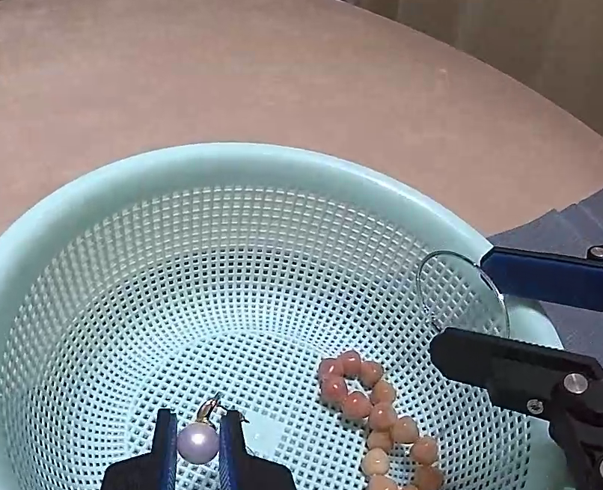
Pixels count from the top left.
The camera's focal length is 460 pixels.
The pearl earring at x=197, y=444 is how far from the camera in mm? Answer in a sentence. From where the picture was taken, the pearl earring at x=197, y=444 is about 110 mm away.
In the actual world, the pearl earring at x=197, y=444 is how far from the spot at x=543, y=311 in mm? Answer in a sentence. The Euclidean distance from the pearl earring at x=197, y=444 to the spot at x=543, y=311 measures 143 mm.
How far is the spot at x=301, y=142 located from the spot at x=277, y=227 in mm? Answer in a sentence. Between the spot at x=301, y=142 and the spot at x=277, y=227, the distance is 165 mm.
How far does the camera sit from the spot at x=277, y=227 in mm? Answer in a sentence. Measured from the camera, the spot at x=277, y=227 is 222 mm away.
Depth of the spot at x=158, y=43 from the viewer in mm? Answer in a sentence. The spot at x=158, y=43 appears at a camera distance of 523 mm.
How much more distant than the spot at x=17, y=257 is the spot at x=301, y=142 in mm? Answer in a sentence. Subtracting the depth of the spot at x=17, y=257 from that of the spot at x=301, y=142 gives 240 mm.
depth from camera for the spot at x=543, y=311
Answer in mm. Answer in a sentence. The spot at x=543, y=311 is at a depth of 168 mm.
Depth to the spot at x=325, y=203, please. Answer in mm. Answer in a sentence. In this image, the depth of the spot at x=325, y=203 is roughly 217 mm.
